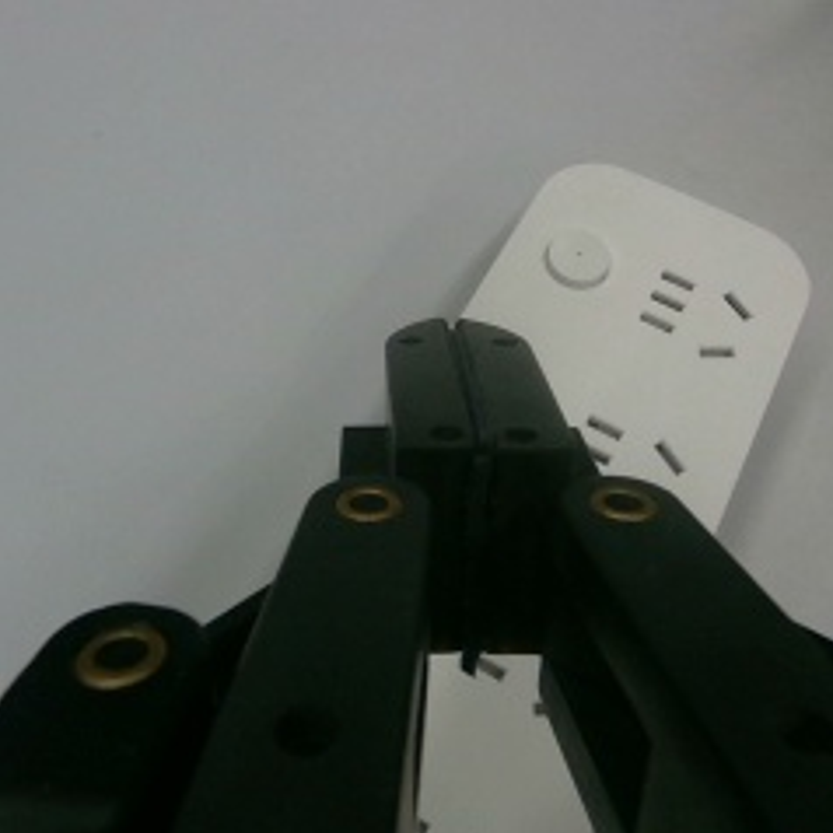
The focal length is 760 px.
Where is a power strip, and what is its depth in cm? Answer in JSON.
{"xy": [649, 288], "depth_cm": 17.6}
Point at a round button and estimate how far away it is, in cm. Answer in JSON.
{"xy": [575, 253], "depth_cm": 17.7}
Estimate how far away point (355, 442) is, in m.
0.099
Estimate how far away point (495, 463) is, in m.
0.086
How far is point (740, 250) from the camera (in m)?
0.180
